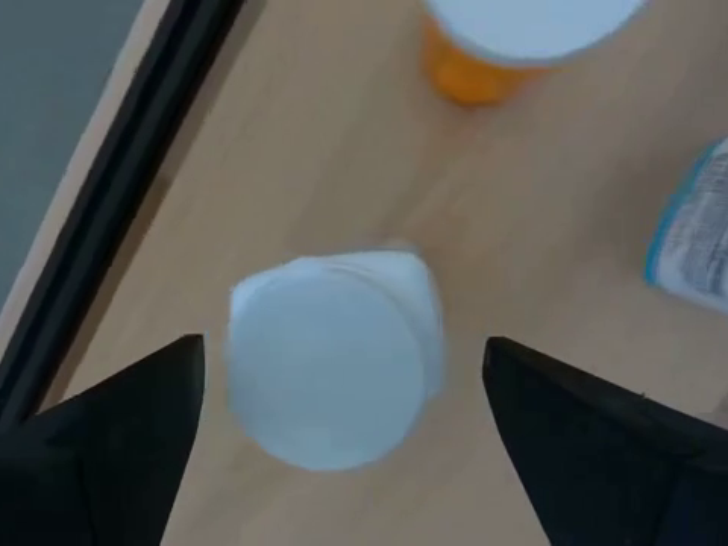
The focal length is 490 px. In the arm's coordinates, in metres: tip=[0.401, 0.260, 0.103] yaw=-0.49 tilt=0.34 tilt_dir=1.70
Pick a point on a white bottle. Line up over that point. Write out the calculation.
White bottle: at (719, 257)
Going straight down, the gripper lands at: (355, 363)
Gap right in the image ≈ 0.090 m
Gap up in the image ≈ 0.023 m
Image right, in the arm's axes = (cos(yaw), sin(yaw)) = (cos(-0.49), sin(-0.49)) = (0.882, -0.471)
Image up, in the arm's axes = (-sin(yaw), cos(yaw)) = (0.471, 0.882)
Move = gap right × image right + gap up × image up = 0.090 × (0.882, -0.471) + 0.023 × (0.471, 0.882) = (0.090, -0.022) m
Goal = tip + move = (0.401, 0.260) + (0.090, -0.022) = (0.491, 0.238) m
Distance to move = √(0.090² + (-0.022)²) = 0.093 m
Already lined up (within 0.02 m)? 0.093 ≥ 0.02, so no
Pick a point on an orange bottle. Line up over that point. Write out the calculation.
Orange bottle: at (496, 40)
Going straight down, the gripper lands at: (355, 363)
Gap right in the image ≈ 0.028 m
Gap up in the image ≈ 0.065 m
Image right, in the arm's axes = (cos(yaw), sin(yaw)) = (cos(-0.49), sin(-0.49)) = (0.882, -0.471)
Image up, in the arm's axes = (-sin(yaw), cos(yaw)) = (0.471, 0.882)
Move = gap right × image right + gap up × image up = 0.028 × (0.882, -0.471) + 0.065 × (0.471, 0.882) = (0.055, 0.044) m
Goal = tip + move = (0.401, 0.260) + (0.055, 0.044) = (0.456, 0.304) m
Distance to move = √(0.055² + 0.044²) = 0.070 m
Already lined up (within 0.02 m)? 0.070 ≥ 0.02, so no
